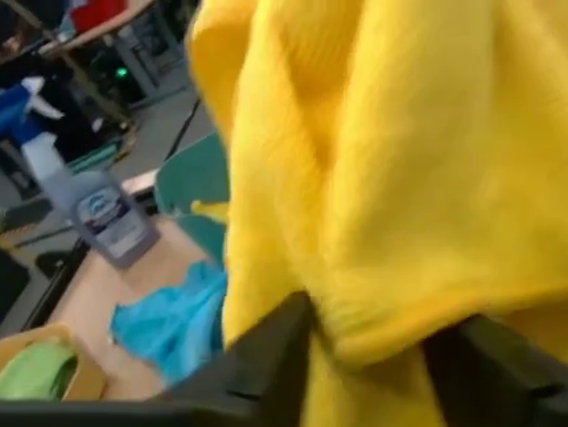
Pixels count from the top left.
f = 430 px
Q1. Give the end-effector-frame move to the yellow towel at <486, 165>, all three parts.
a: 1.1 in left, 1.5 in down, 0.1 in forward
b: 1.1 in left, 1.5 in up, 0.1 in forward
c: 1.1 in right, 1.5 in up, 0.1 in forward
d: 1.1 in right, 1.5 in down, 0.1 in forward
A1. c

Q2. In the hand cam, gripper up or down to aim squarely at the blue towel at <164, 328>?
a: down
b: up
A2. a

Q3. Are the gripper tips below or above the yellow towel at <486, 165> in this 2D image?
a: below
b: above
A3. a

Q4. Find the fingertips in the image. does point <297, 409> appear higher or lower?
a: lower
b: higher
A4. a

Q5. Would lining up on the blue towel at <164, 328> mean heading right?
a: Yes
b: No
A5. b

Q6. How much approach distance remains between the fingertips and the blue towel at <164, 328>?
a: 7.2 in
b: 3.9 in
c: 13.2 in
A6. c

